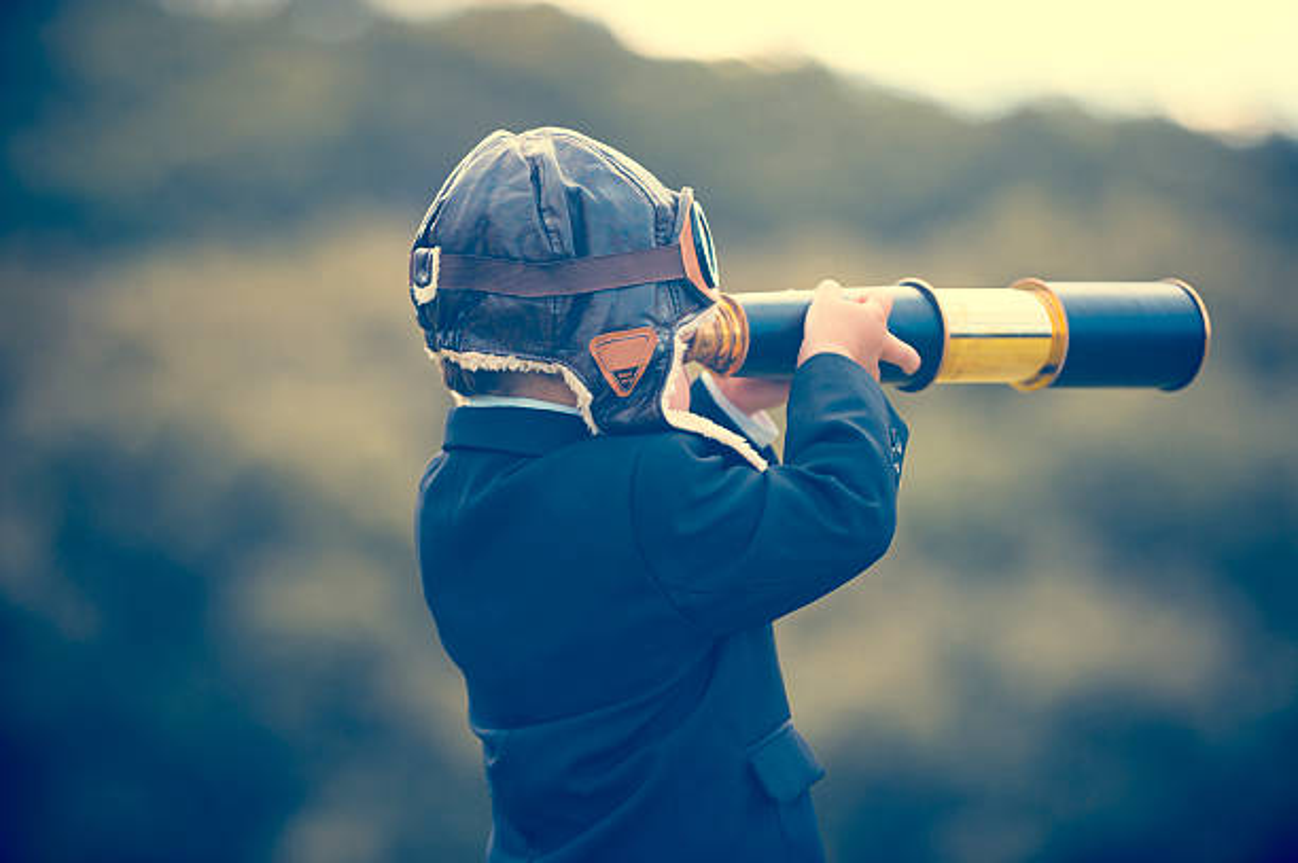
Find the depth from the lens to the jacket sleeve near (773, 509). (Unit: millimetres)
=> Its depth is about 941 mm.
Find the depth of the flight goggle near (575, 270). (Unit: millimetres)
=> Its depth is about 968 mm.
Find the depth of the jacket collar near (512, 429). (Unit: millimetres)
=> Its depth is about 995 mm.
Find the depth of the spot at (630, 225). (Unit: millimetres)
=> Its depth is about 984 mm.
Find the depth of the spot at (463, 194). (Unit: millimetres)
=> Its depth is about 995 mm.
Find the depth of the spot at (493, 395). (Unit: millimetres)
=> Its depth is about 1016 mm.
